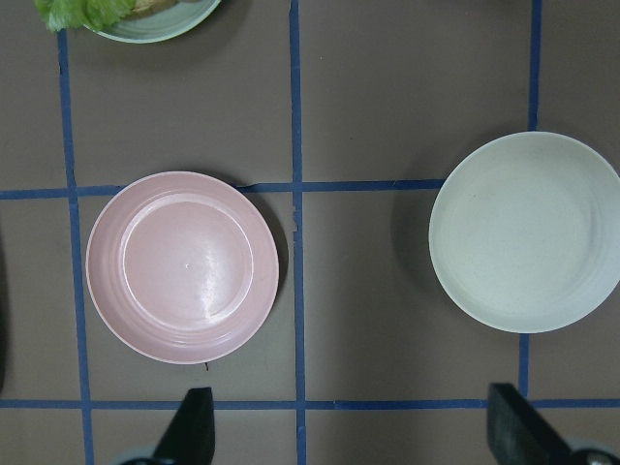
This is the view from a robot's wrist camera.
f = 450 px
Taking max over x of the image's centre point and the cream-white plate at pixel (528, 233), which would be picked, the centre or the object? Format: JSON
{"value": "the object"}
Is a rightward sweep from the image centre the one that risks meeting the pale pink plate at pixel (182, 267)? Format: JSON
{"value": "no"}
